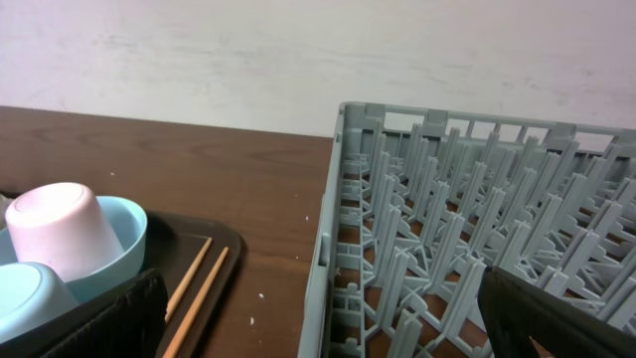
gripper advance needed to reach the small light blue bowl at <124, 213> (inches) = 7.9
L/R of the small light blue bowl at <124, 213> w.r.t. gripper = left
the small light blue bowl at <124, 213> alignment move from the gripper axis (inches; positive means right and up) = [-7.5, -3.6]
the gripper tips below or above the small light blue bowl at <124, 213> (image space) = below
